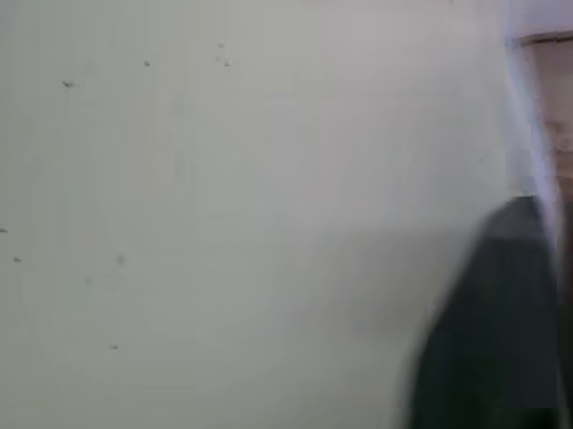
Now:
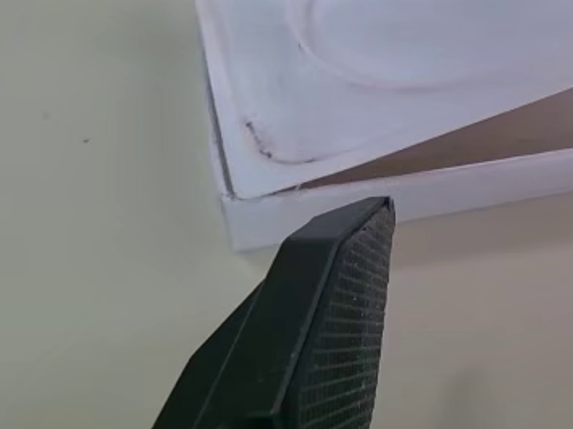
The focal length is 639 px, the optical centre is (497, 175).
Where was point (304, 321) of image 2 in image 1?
on the gripper
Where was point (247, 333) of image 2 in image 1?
on the gripper
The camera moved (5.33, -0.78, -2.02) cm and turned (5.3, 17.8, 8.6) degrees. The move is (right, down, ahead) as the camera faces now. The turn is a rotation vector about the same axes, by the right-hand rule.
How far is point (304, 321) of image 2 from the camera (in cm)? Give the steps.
In image 1: it moves with the camera, so can't triangulate
Depth by eye: about 6.5 cm
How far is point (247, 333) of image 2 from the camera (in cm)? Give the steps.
In image 1: it moves with the camera, so can't triangulate
Depth by eye: about 6.4 cm
